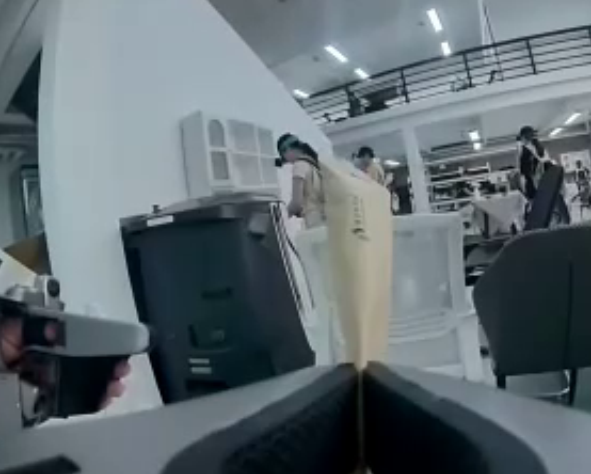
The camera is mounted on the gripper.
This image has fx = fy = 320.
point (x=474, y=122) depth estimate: 4.86 metres
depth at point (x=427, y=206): 5.11 metres
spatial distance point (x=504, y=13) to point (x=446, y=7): 1.07 metres
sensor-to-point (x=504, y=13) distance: 4.02 metres
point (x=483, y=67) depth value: 4.36 metres
